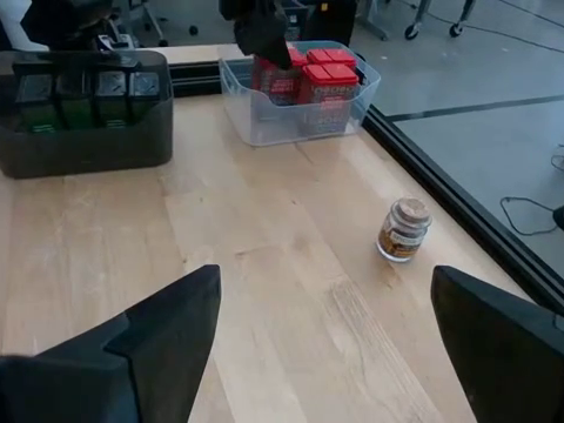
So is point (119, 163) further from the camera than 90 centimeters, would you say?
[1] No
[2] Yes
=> 1
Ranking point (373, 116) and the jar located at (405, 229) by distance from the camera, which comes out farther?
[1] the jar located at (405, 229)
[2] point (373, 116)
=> 2
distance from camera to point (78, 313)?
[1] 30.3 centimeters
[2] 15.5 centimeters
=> 1
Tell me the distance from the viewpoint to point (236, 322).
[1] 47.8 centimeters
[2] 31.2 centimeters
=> 2
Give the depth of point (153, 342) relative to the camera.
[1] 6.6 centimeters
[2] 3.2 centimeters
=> 1
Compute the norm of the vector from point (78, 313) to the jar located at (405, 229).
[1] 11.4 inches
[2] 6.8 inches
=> 1
